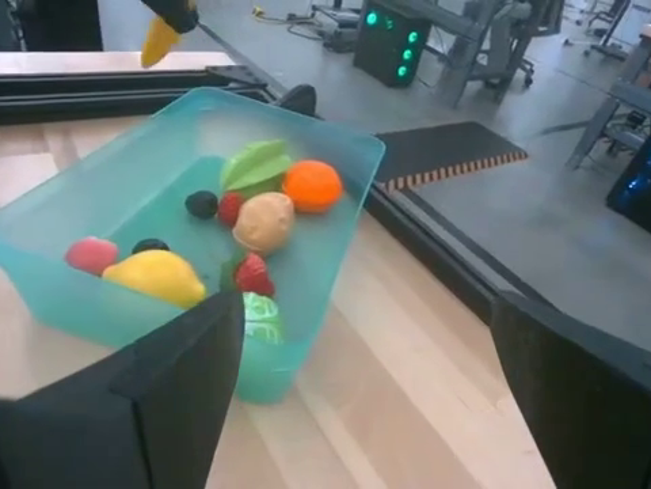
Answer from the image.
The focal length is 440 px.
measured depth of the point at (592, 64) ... 406 centimetres
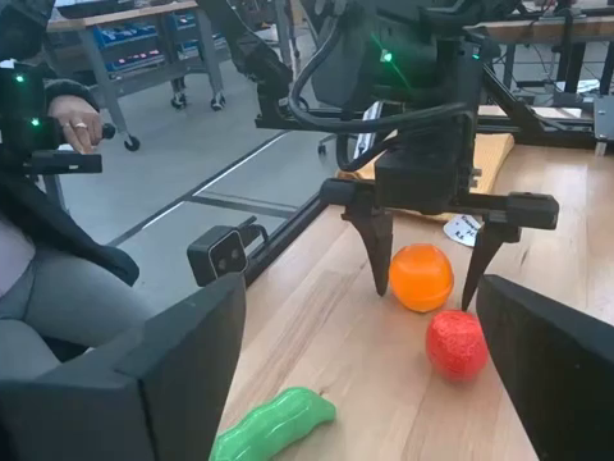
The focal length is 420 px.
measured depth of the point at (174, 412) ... 7 centimetres
